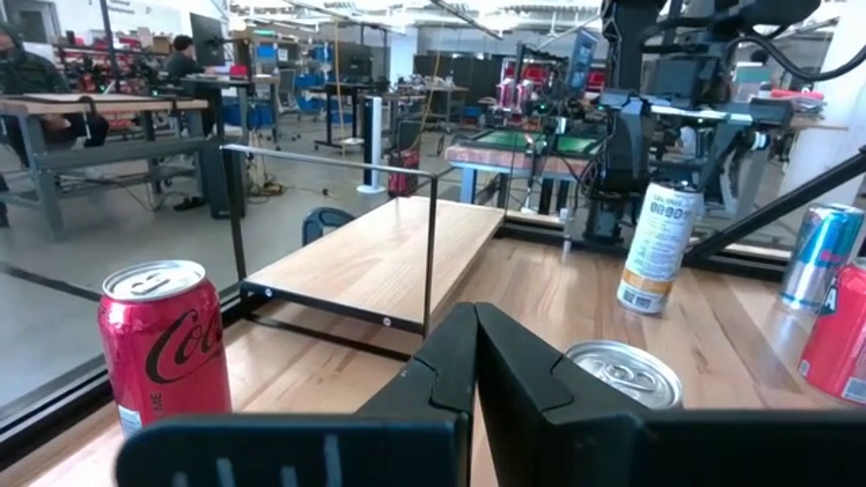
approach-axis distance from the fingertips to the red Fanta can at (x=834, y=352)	23.3 cm
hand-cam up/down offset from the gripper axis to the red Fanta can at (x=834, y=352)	down 16.2 cm
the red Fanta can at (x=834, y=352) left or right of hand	right
